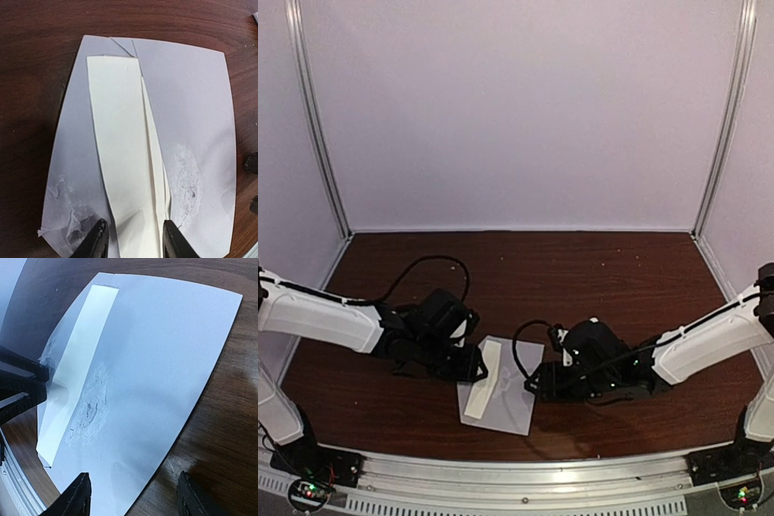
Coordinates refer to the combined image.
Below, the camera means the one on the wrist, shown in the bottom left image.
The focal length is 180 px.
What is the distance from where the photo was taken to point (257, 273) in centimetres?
7.4

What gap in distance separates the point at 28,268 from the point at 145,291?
454mm

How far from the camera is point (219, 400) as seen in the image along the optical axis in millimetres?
88

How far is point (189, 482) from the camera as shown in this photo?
77 mm

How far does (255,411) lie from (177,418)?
0.044 meters

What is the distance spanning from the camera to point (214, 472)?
0.084 metres

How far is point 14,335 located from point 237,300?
1.281ft

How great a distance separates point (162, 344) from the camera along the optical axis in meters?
0.110

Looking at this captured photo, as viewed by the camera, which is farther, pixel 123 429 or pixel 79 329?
pixel 79 329

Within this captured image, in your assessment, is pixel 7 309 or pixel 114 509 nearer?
pixel 114 509

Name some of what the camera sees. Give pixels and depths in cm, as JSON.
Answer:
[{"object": "white folded letter", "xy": [80, 355], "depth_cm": 15.4}, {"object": "pale grey envelope", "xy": [161, 355], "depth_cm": 11.0}]

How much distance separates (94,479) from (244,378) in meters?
0.132

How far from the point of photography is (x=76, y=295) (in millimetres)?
181

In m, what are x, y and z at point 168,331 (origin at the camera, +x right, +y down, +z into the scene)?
(0.025, -0.035, 0.108)

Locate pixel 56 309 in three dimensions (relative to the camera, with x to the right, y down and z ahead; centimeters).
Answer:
(-9.2, -9.8, 20.6)

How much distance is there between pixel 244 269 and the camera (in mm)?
78

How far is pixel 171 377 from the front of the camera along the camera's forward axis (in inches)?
4.12

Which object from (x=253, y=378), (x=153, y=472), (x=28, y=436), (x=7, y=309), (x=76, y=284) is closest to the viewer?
(x=253, y=378)
